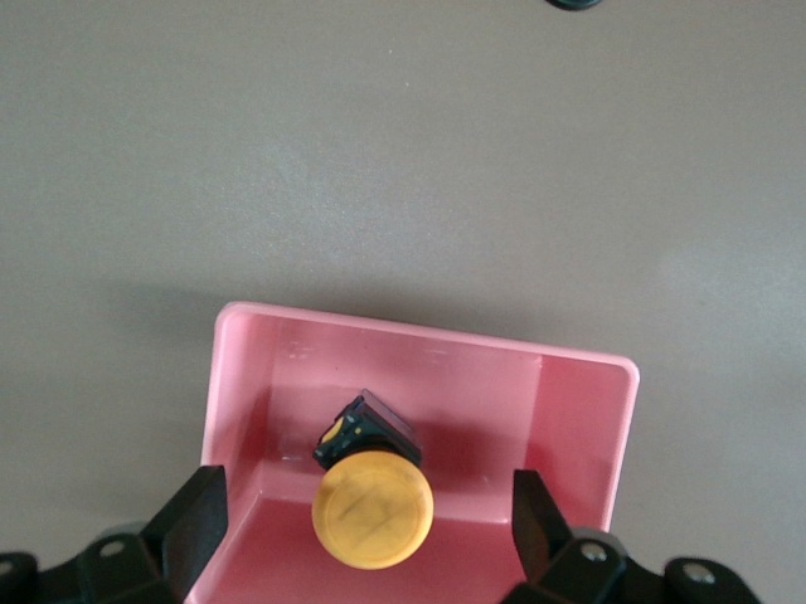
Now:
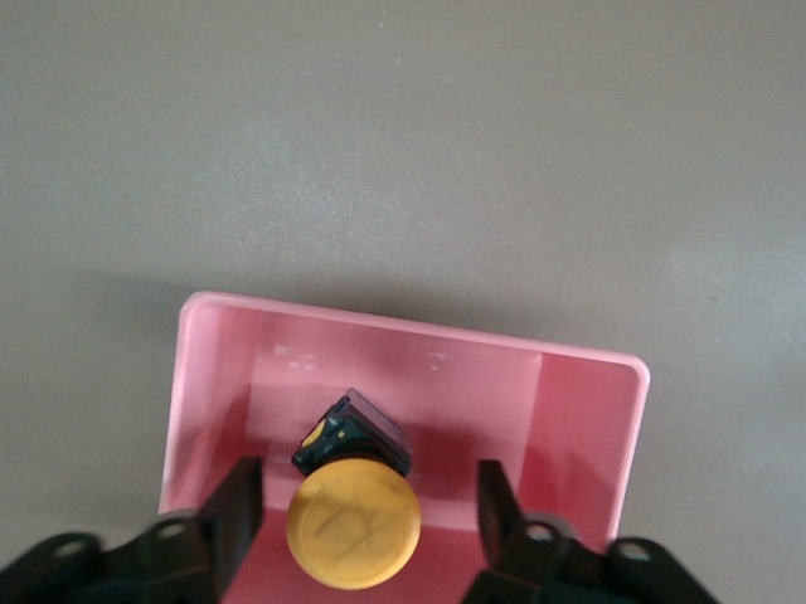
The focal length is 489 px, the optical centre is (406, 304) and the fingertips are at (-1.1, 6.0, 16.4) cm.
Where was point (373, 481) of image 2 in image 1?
[391, 471]
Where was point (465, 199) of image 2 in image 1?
[469, 212]
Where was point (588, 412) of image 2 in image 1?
[584, 409]
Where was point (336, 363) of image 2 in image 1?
[350, 365]
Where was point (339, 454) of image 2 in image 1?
[358, 448]
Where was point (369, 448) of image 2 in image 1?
[385, 443]
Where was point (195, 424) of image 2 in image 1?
[227, 422]
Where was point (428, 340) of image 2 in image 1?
[436, 344]
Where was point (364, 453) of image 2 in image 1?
[381, 447]
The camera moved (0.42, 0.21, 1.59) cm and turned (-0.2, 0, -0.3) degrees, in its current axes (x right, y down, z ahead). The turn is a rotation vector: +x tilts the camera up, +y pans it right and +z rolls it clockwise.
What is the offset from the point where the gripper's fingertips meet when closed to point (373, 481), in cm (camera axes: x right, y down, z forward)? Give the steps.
Same point in image 1: (391, 471)
Lens distortion: small
Without the rotation = (391, 471) rotated by (0.2, 0, 0.3) degrees = (390, 469)
Shift in x = 390 - 373 = 17 px
Pixels from centre = 390 - 406 = -16 px
Depth = (focal length * move right - pixels from centre * move ahead) / shift = (489 * 0.42 - (-16) * 1.59) / 17 = (205.38 - (-25.44)) / 17 = 230.82 / 17 = 13.6 cm
Right of the camera = (x - centre x) * depth / focal length = (373 - 406) * 13.6 / 489 = -0.9 cm
Down from the camera = (y - centre y) * depth / focal length = (481 - 304) * 13.6 / 489 = 4.9 cm
Offset = (right, down, depth) - fingertips = (-0.9, 4.9, 13.6) - (-1.1, 6.0, 16.4) = (0.2, -1.1, -2.8) cm
Is that point where the fingertips would close? maybe
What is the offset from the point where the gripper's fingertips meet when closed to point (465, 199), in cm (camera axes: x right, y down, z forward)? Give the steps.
Same point in image 1: (469, 212)
Lens distortion: small
Without the rotation = (469, 212) rotated by (0.2, 0, 0.3) degrees = (470, 211)
Shift in y = 211 - 199 = 12 px
Pixels from centre = 211 - 304 = -93 px
Depth = (focal length * move down - pixels from centre * move ahead) / shift = (489 * 0.21 - (-93) * 1.59) / 12 = (102.69 - (-147.87)) / 12 = 250.56 / 12 = 20.9 cm
Right of the camera = (x - centre x) * depth / focal length = (465 - 406) * 20.9 / 489 = 2.5 cm
Down from the camera = (y - centre y) * depth / focal length = (199 - 304) * 20.9 / 489 = -4.5 cm
Offset = (right, down, depth) - fingertips = (2.5, -4.5, 20.9) - (-1.1, 6.0, 16.4) = (3.6, -10.5, 4.5) cm
Is that point where the fingertips would close? no
